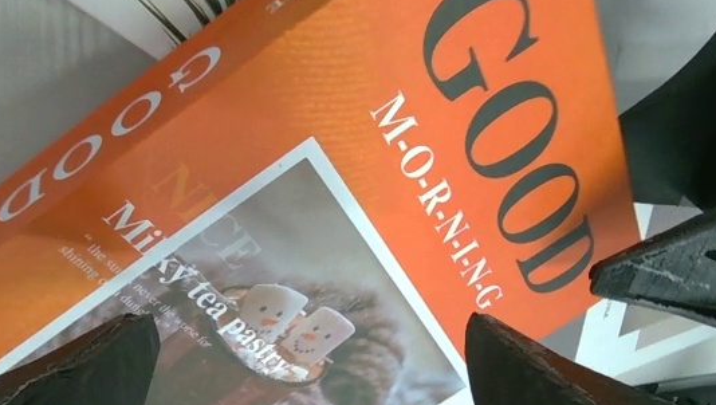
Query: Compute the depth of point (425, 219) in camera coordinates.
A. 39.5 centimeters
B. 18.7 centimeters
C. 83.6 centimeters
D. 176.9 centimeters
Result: B
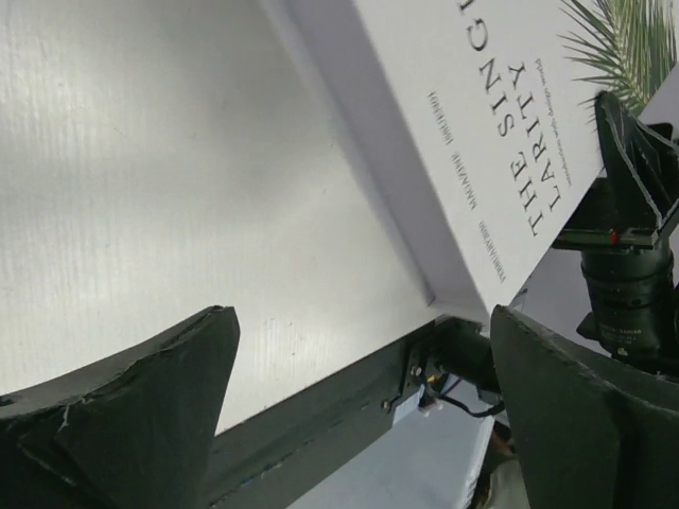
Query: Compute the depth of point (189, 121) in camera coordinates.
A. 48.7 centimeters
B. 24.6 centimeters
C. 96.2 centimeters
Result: B
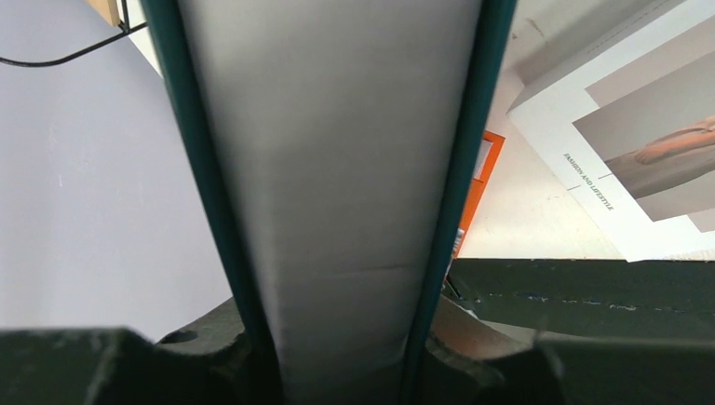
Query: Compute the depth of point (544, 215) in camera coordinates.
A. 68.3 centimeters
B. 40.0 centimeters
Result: B
